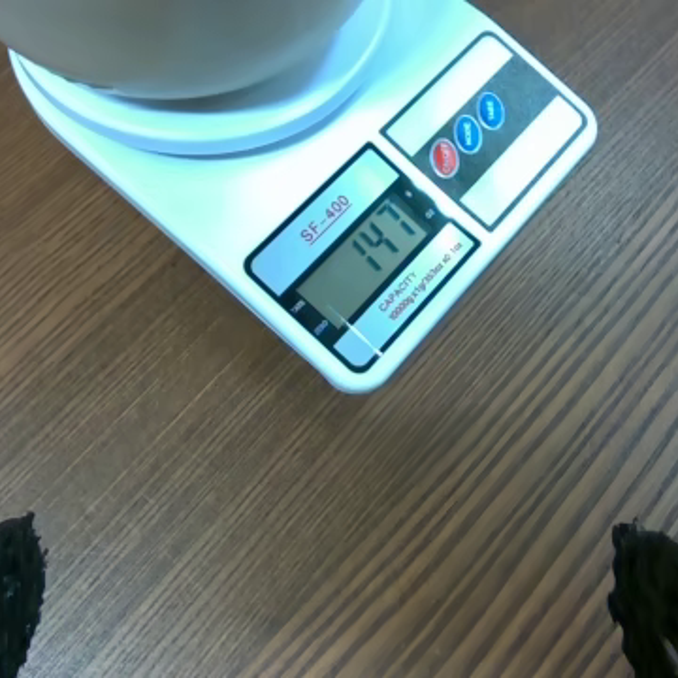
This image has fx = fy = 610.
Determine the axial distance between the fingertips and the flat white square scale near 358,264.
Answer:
Roughly 13.1 cm
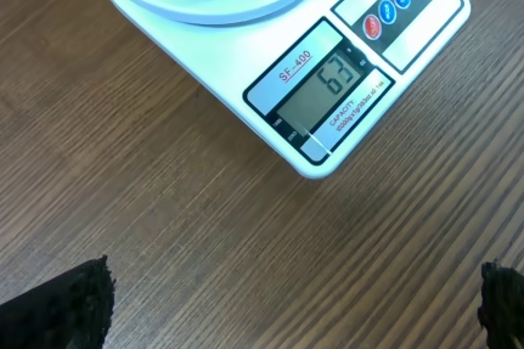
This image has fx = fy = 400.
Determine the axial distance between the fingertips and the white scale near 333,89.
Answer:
Roughly 13.5 cm
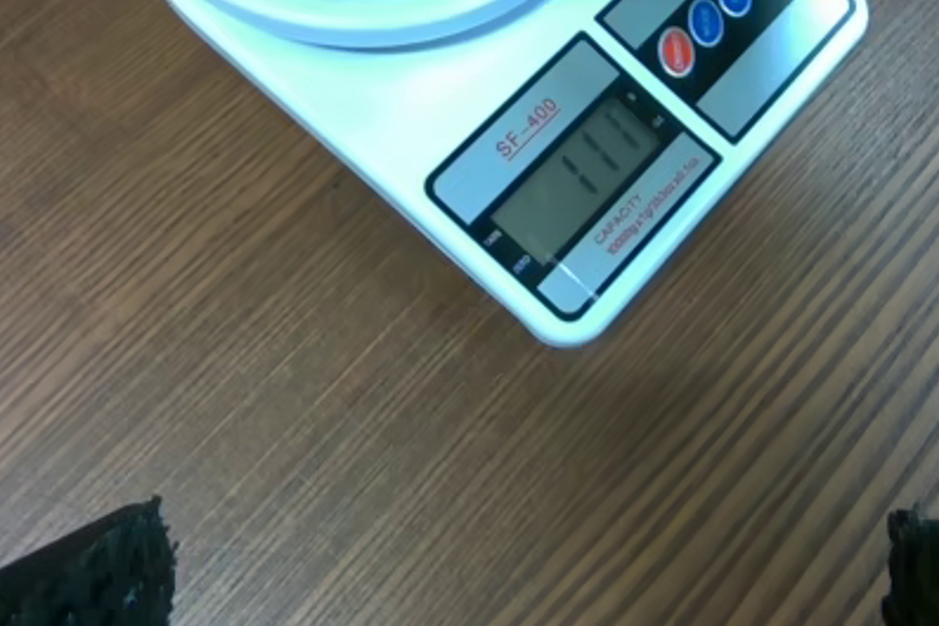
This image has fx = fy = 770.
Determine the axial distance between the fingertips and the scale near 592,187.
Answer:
Roughly 13.2 cm
